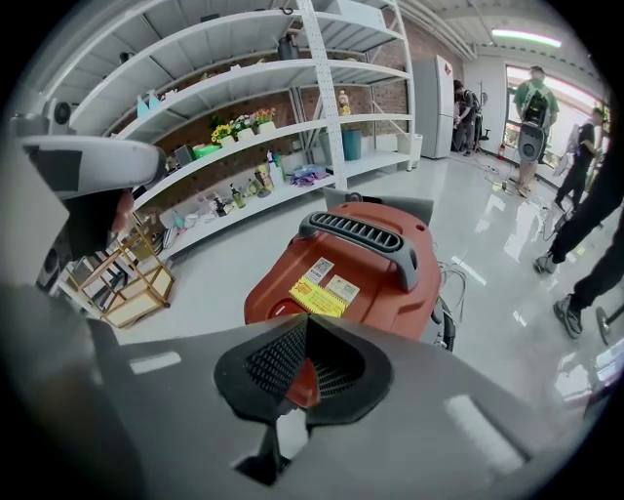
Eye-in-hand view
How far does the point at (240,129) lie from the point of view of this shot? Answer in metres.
0.805

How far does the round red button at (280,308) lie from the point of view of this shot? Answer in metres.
0.147

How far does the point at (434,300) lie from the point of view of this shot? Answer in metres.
0.125

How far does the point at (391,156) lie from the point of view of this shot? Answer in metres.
1.282

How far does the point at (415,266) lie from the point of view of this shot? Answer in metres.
0.126

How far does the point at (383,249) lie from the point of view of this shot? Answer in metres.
0.122

